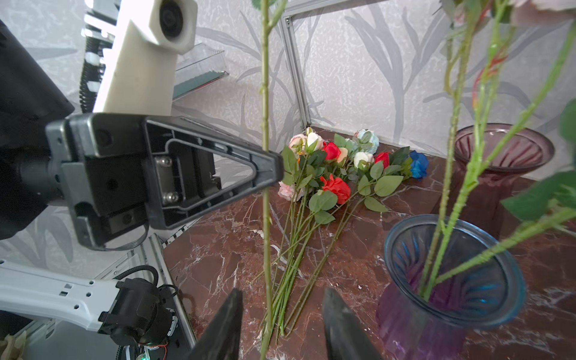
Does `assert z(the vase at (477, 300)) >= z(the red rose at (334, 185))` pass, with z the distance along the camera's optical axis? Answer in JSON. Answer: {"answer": "no"}
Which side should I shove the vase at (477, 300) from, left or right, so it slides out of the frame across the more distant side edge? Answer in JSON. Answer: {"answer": "right"}
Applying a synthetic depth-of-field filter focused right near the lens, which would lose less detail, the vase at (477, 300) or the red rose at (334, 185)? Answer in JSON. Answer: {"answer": "the vase"}
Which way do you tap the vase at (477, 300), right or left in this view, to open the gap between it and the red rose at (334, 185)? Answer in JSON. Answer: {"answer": "right"}
